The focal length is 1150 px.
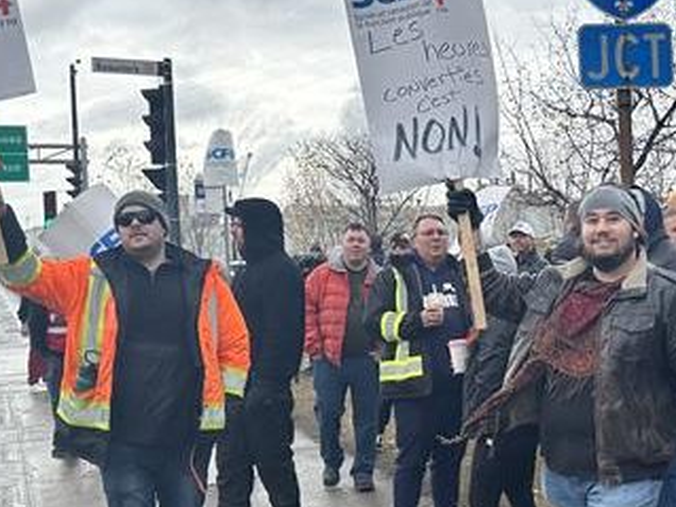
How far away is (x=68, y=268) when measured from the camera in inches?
195

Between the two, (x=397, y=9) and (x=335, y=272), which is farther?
(x=335, y=272)

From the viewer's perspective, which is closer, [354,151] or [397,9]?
[397,9]

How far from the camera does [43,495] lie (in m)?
9.19

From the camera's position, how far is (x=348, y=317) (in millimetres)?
8417

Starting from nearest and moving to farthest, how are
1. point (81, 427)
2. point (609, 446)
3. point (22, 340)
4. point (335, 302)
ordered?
1. point (609, 446)
2. point (81, 427)
3. point (335, 302)
4. point (22, 340)

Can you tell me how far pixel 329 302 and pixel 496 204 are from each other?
22.7ft

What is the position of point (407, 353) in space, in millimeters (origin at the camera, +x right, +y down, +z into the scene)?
(400, 564, 6475)

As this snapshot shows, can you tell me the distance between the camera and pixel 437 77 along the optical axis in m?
5.81

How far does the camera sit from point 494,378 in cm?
552

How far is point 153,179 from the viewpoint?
14.9m

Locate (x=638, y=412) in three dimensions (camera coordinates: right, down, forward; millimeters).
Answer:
(1005, 530, 3742)

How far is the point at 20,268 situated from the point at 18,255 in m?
0.05

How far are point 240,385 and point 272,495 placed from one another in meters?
1.74

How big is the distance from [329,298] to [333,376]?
0.67 meters

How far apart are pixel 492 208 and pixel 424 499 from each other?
23.4ft

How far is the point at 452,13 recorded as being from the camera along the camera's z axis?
19.2ft

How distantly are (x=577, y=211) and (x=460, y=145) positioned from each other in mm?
1414

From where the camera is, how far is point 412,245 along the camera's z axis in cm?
685

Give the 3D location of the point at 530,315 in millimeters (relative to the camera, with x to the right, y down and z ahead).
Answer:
(733, 232, 4302)

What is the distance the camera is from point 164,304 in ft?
16.4

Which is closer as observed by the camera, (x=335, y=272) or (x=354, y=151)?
(x=335, y=272)

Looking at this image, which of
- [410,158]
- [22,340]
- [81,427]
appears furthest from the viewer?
[22,340]
